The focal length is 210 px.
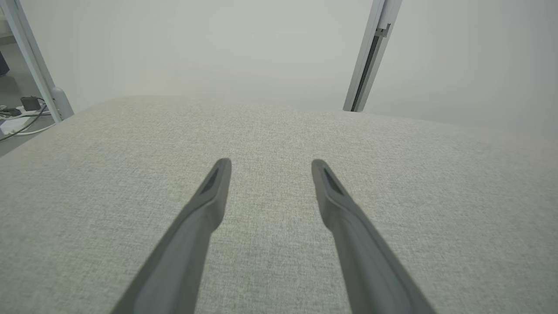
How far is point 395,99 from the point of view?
69.9 cm

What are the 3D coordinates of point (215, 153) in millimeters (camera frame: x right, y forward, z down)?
(-76, 256, 4)

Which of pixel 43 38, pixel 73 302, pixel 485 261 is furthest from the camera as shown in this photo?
pixel 43 38

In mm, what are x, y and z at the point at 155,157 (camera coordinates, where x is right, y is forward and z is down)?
(-141, 244, 9)

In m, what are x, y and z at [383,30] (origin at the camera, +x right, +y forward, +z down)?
(0.296, 0.594, -0.338)

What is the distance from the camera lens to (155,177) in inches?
8.56

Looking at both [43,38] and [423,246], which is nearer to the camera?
[423,246]

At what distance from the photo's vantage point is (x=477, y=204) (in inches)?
8.47

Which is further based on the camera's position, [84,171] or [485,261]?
[84,171]

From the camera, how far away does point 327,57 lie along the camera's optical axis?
629mm

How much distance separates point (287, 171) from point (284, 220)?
0.06 meters

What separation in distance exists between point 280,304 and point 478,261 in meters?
0.17

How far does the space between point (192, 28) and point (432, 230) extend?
2.239 ft

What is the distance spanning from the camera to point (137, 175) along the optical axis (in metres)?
0.22

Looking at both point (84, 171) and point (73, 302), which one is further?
point (84, 171)

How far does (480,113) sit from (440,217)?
0.76 metres

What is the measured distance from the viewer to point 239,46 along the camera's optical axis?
61.1 cm

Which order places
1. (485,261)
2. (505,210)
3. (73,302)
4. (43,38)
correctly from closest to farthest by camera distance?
(73,302) → (485,261) → (505,210) → (43,38)

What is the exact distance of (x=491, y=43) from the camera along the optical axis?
0.58 metres

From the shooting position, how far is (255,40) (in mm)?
602

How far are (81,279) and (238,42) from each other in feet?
2.01

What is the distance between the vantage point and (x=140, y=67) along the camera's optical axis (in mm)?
647

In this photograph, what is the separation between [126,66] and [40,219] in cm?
62.9
